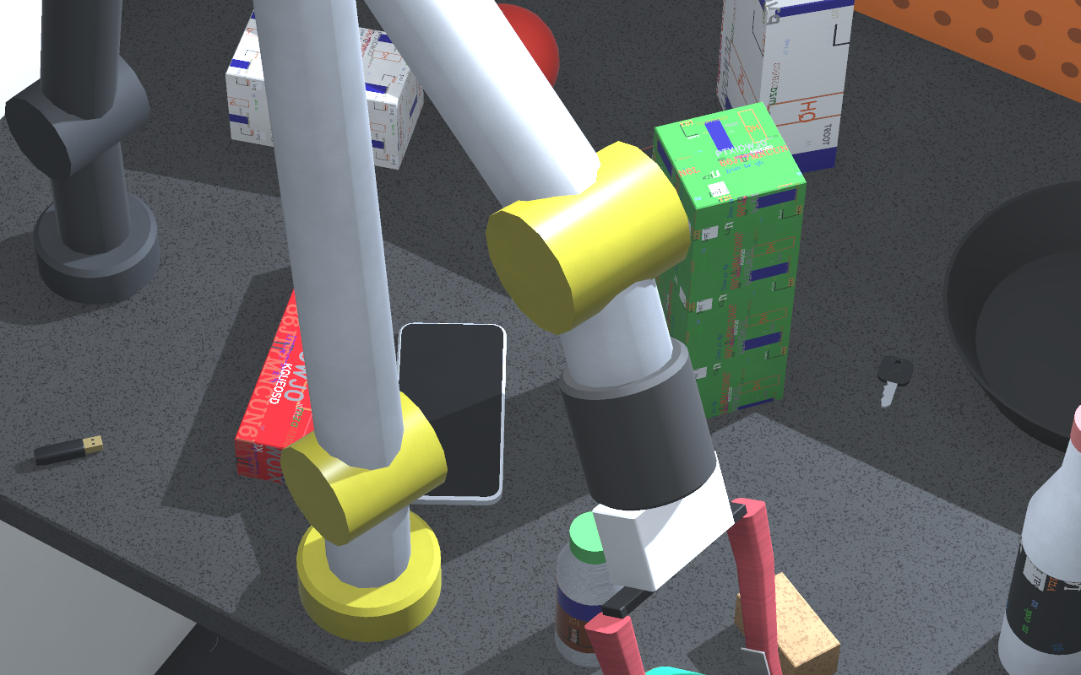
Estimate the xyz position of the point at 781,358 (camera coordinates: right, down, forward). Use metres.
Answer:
(0.159, 0.014, 2.024)

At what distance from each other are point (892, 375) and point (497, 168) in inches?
25.05

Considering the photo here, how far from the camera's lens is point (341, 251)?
1695 mm

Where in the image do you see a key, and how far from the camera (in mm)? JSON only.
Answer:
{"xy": [893, 376], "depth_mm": 2069}

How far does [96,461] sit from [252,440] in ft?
0.37

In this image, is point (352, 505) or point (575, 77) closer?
point (352, 505)

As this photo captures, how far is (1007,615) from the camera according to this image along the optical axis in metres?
1.89

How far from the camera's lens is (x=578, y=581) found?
1.86 meters

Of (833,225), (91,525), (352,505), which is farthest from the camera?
(833,225)

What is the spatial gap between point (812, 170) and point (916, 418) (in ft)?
0.77

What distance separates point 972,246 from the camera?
6.887ft

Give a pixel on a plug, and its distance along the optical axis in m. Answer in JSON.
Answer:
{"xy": [67, 450], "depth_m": 2.011}

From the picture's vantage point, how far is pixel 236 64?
2165 millimetres

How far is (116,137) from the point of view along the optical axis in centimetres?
201.6

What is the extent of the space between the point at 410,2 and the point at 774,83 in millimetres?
671

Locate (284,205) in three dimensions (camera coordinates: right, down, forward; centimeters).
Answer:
(-14.1, -7.3, 169.1)

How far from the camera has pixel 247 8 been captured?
7.546 feet

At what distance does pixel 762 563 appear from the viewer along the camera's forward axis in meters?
1.64
